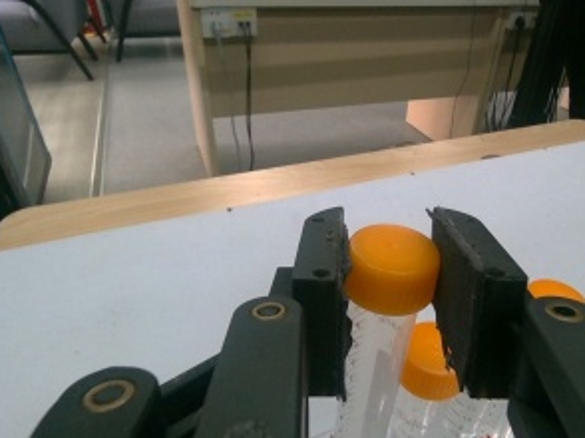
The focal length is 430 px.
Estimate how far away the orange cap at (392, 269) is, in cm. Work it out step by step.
True size ≈ 1.8 cm
Edge pixels: (353, 265), (436, 275)
Size in pixels = √((436 − 353)² + (275 − 265)²) = 84 px
Distance = focal length × true size / size in pixels = 430 × 1.8 / 84 = 9.2 cm
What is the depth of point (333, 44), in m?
1.518
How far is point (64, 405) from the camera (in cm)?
5.5
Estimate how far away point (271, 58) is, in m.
1.476
